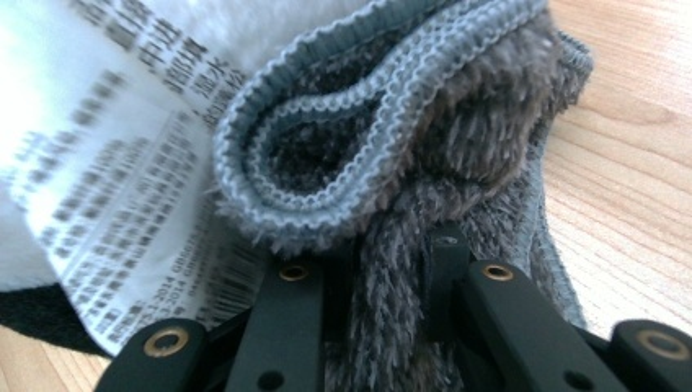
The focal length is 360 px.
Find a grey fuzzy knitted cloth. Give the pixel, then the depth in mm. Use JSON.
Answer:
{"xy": [392, 123], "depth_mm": 70}

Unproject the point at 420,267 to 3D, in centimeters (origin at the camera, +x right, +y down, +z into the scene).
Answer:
(1.7, 1.5, 7.8)

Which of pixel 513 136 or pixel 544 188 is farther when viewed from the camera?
pixel 544 188

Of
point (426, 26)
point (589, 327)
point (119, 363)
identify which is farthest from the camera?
point (589, 327)

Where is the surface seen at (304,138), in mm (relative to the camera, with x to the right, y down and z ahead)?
(-9, -13, 78)

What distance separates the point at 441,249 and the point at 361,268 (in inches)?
0.69

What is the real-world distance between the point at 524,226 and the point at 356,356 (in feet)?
0.174

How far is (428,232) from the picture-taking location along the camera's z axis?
3.09 inches

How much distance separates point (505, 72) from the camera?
7.0cm

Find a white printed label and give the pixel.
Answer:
(106, 164)

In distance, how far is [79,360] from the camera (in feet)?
0.466

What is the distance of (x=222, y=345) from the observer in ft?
0.208

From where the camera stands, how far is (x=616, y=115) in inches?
4.62

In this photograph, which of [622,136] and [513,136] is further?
[622,136]

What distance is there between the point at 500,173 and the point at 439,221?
0.018 meters

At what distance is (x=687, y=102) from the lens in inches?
4.43

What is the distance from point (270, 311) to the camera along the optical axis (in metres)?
0.060

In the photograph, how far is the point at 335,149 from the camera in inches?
3.10

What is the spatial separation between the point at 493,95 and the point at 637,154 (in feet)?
0.239
